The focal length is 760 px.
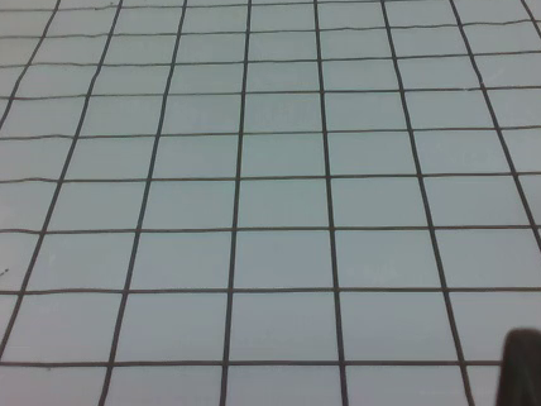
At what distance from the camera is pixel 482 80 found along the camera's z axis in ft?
1.34

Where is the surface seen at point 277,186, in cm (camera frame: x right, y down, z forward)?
(0.3, -0.8, 34.8)

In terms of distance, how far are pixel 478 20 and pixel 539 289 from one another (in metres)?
0.20

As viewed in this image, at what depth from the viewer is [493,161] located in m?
0.36

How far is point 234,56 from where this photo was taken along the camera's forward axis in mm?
426

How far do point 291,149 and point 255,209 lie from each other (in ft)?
0.15

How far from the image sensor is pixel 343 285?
1.003 feet

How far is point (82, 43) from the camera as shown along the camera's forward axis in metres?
0.43

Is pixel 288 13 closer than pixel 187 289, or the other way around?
pixel 187 289

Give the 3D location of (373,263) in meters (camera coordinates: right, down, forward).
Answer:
(0.042, 0.025, 0.314)

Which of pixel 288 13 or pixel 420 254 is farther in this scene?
pixel 288 13

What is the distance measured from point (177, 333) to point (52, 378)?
4.7 centimetres

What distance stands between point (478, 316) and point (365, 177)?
0.09m

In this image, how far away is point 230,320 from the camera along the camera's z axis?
0.29 m

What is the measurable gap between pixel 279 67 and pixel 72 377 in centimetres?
21.2

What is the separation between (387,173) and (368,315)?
8.3 cm

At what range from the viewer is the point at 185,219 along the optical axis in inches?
13.07

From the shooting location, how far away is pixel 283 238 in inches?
12.76

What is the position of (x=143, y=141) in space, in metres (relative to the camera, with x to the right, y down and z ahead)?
(-0.062, -0.030, 0.371)

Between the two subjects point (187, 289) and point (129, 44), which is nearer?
point (187, 289)

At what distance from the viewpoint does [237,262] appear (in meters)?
0.31
